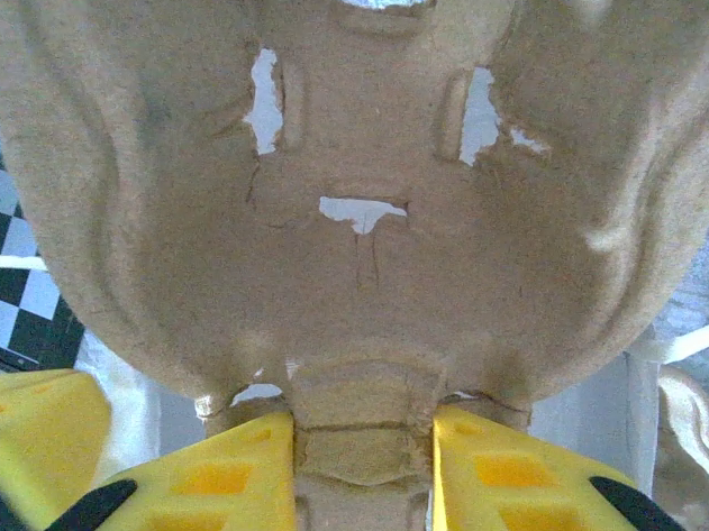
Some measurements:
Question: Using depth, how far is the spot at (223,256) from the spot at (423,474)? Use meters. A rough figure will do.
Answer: Roughly 0.06m

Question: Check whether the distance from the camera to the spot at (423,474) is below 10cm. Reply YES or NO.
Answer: YES

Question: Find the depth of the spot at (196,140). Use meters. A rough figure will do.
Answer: Roughly 0.08m

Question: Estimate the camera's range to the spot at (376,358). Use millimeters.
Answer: Roughly 84mm

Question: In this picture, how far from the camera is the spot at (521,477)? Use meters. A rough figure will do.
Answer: Roughly 0.07m

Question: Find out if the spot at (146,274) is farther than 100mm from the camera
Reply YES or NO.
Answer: NO

